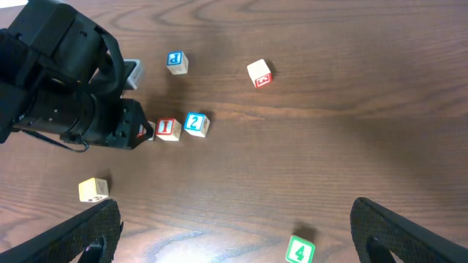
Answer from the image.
A person stands opposite the camera, facing it. Is 'reach right from the cube at (178, 61)' the right advice for getting the block at (257, 69)? -> No.
Is this statement false or true: the block at (257, 69) is not to the right of the cube at (178, 61)? -> False.
